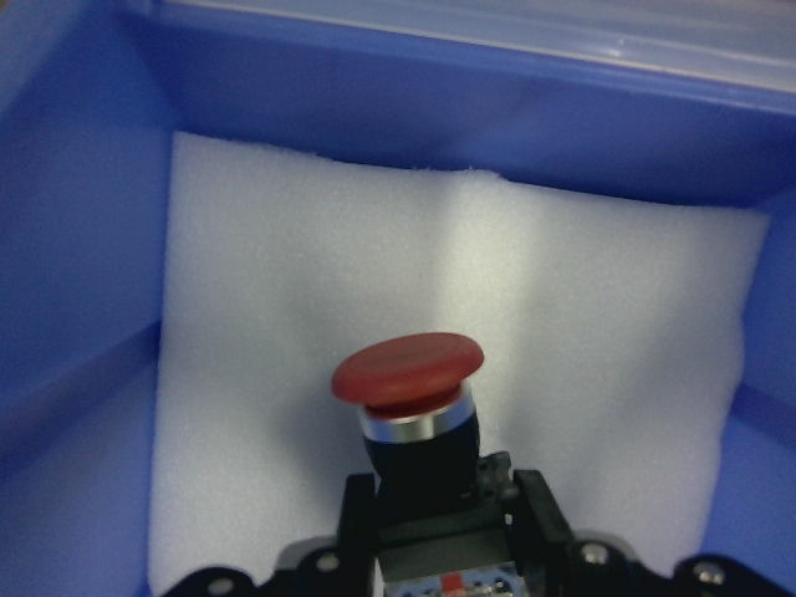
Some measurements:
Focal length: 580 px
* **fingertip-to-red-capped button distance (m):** 0.047
